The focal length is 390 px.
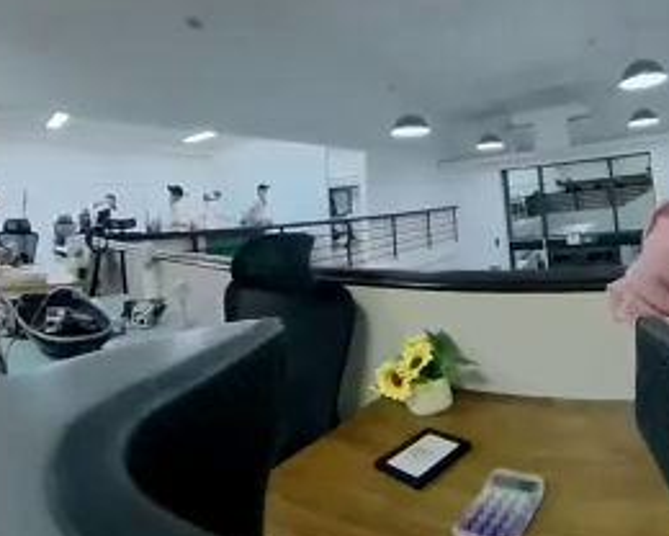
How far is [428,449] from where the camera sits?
791mm

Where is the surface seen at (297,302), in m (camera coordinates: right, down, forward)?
(-0.111, 0.104, 1.242)

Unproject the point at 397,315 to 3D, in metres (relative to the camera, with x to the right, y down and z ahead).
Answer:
(0.171, 0.137, 1.128)

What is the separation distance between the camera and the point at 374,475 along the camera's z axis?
2.510ft

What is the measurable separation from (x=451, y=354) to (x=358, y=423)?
273 millimetres

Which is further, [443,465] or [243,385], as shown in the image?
[443,465]

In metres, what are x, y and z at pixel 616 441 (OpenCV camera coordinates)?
(0.499, 0.380, 0.637)

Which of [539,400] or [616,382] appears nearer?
[616,382]

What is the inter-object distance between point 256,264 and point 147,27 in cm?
340.3

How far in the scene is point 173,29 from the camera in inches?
136.55

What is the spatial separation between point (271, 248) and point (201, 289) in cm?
67.4

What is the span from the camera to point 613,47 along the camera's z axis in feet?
10.858

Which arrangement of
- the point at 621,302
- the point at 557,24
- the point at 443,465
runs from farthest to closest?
the point at 557,24, the point at 443,465, the point at 621,302

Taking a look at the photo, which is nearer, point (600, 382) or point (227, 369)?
point (227, 369)

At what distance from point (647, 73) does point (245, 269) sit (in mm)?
4018

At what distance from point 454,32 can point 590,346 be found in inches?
162.26

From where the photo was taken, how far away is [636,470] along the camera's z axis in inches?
21.58

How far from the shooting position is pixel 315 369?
117.3 centimetres

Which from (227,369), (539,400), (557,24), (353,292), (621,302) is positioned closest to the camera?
(227,369)

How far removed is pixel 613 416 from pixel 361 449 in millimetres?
533

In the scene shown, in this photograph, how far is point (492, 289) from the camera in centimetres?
92.5

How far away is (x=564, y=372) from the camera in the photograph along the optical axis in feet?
2.712

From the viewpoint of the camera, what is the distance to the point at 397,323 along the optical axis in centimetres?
113.2
